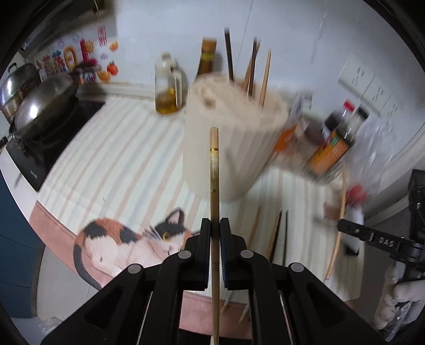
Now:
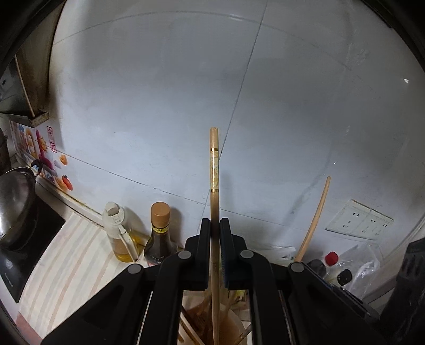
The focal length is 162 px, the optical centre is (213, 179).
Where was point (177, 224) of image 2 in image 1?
[218, 65]
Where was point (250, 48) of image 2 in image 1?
out of view
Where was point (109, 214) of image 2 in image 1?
[162, 56]
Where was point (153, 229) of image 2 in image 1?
[202, 56]
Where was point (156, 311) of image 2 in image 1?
on the gripper
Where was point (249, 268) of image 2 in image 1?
on the gripper
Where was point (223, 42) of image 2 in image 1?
out of view
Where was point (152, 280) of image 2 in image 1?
on the gripper
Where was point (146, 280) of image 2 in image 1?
on the gripper
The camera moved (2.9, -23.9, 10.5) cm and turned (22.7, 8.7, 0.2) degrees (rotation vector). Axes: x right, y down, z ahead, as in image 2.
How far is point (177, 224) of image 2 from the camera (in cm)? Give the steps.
Match in image 1: (218, 65)
Lens distortion: too large to triangulate
Depth: about 34.4 cm
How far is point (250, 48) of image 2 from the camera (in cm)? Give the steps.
Match in image 1: out of view, so can't triangulate
Depth: about 14.1 cm
